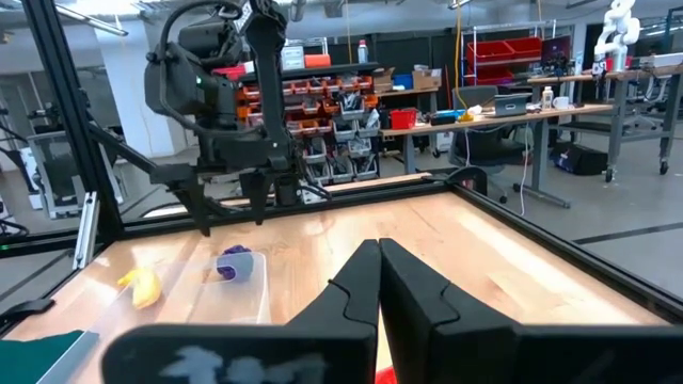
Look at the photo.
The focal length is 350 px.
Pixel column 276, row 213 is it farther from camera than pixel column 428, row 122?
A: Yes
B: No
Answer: B
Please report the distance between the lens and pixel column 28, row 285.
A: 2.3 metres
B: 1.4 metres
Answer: A
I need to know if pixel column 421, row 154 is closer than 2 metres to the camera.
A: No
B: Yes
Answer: A
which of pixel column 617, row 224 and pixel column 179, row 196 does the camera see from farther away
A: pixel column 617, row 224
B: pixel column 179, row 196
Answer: A
